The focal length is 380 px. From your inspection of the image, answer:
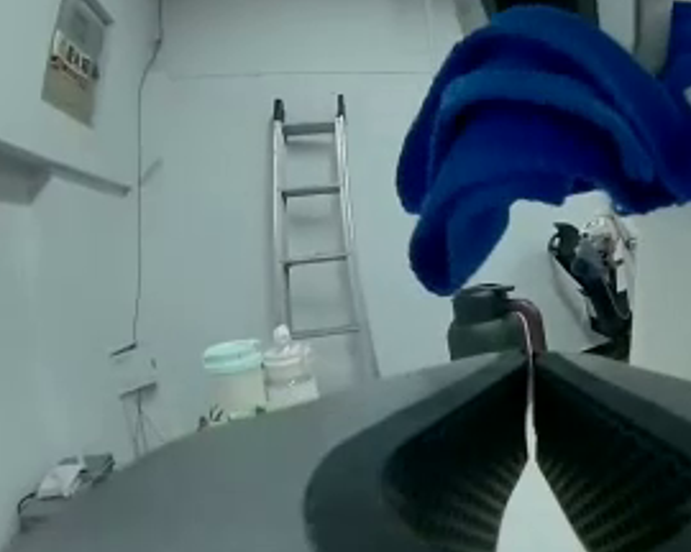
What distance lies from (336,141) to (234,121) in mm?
655

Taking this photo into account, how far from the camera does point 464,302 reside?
64.7cm

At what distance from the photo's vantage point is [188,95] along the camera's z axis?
7.541 feet

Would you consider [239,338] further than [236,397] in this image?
Yes

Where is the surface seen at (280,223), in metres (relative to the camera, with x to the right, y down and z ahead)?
(-0.343, -0.264, 2.169)

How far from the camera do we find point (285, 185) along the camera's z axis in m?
2.32

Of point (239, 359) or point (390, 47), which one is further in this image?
point (390, 47)

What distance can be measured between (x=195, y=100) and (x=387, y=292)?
1.60 meters

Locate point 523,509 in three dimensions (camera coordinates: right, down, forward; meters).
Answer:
(0.175, 0.285, 0.415)

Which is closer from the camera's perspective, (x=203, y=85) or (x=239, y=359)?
(x=239, y=359)

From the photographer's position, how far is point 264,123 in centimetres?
231.4

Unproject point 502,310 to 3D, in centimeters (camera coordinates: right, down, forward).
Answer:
(24.8, 6.6, 61.5)

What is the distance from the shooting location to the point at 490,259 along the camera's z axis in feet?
7.82

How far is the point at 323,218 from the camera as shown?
7.737 ft

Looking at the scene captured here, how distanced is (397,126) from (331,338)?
133.0 centimetres

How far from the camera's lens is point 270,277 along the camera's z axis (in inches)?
93.57

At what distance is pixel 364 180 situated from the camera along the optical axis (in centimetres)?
234.0

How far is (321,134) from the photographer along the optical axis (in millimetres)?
2332

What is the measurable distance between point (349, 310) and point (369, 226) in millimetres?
500

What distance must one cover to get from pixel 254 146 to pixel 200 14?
95.4 centimetres

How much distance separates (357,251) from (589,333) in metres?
1.73
